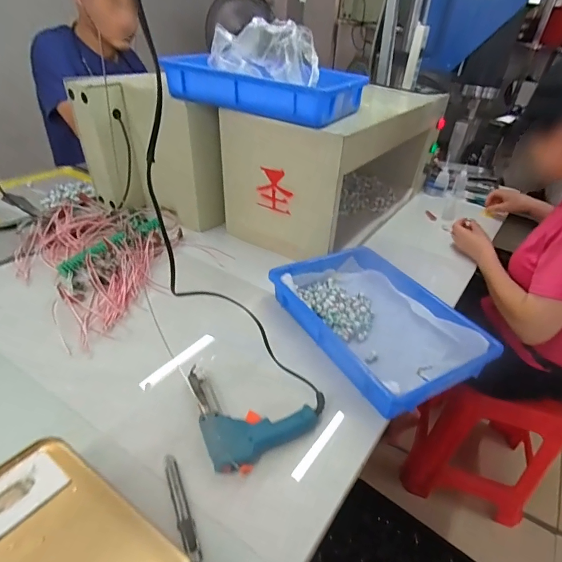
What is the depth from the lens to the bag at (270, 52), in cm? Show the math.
Opposite edges: (213, 38), (318, 58)
True span parallel to the image plane ~ 22.7 cm
Span in the image = sqrt((318 - 213)**2 + (58 - 38)**2) = 107 px
Focal length ~ 370 px
Distance from the camera = focal length * true span / span in the image = 370 * 22.7 / 107 = 78.5 cm
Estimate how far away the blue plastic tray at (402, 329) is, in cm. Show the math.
Opposite edges: (269, 272), (502, 349)
True span parallel to the image plane ~ 44.5 cm
Span in the image = sqrt((502 - 269)**2 + (349 - 272)**2) = 245 px
Distance from the camera = focal length * true span / span in the image = 370 * 44.5 / 245 = 67.2 cm
